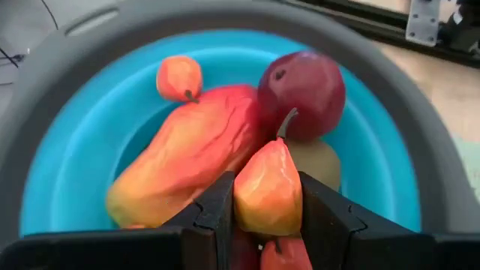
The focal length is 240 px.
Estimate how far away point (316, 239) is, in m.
0.08
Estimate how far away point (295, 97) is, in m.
0.11
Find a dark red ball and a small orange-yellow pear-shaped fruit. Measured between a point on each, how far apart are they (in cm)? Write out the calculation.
Dark red ball: at (304, 90), depth ≈ 11.1 cm
Small orange-yellow pear-shaped fruit: at (268, 184), depth ≈ 9.0 cm
Gap in the image plane ≈ 4.3 cm
Depth gap = 11.1 - 9.0 = 2.1 cm
Total distance = sqrt(gap in the image plane^2 + depth gap^2) = sqrt(4.3^2 + 2.1^2) = 4.8 cm
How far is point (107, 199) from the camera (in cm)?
13.1
